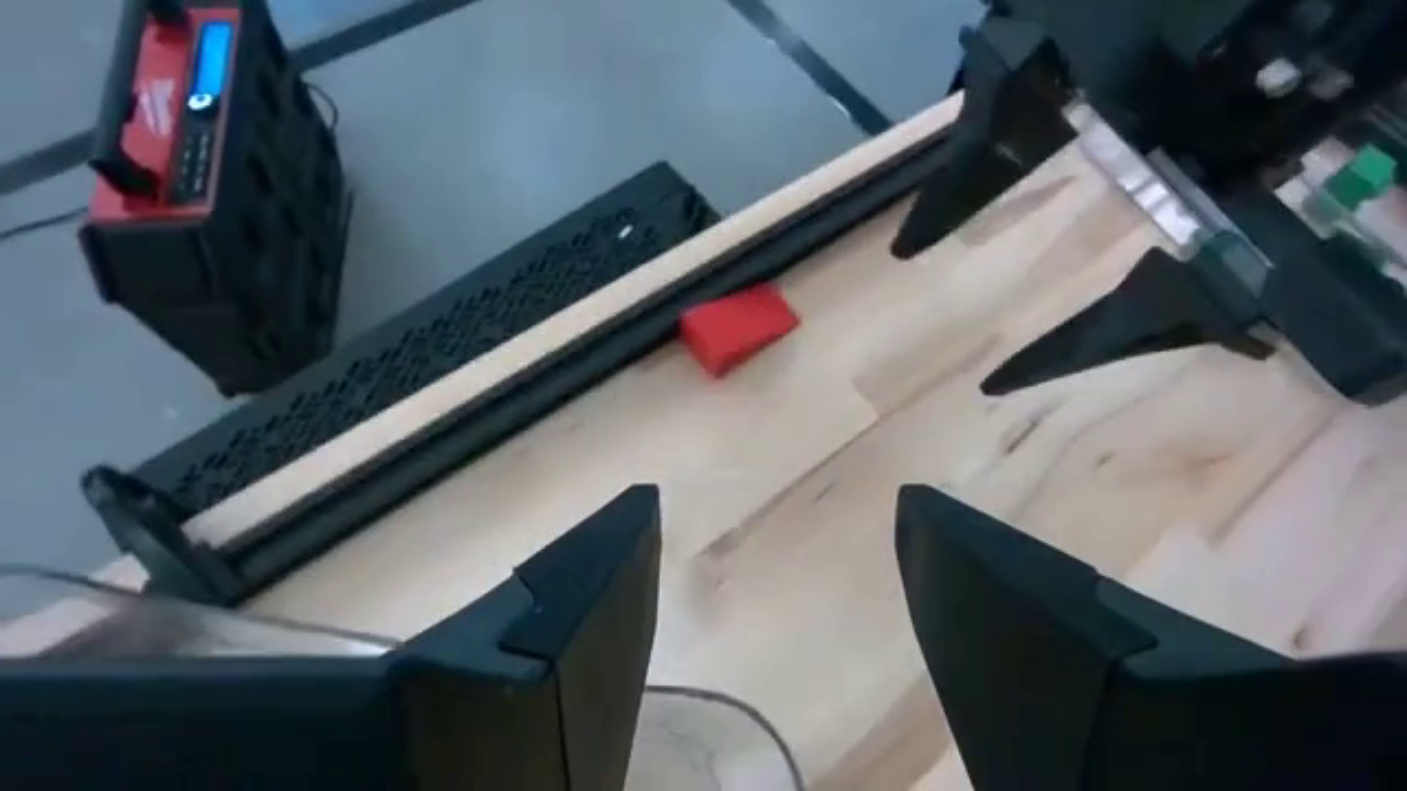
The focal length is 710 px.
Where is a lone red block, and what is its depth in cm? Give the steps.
Position in the image: (737, 330)
Opposite edges: (720, 299), (755, 352)
Apparent size = √((755 - 720)² + (352 - 299)²) = 64 px
Real size ≈ 3.2 cm
Distance = focal length · real size / apparent size = 710 · 3.2 / 64 = 35.5 cm
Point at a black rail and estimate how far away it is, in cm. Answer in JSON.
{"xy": [467, 449], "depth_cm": 32.0}
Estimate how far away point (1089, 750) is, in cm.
6.0
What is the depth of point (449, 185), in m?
1.427
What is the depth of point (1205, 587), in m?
0.342
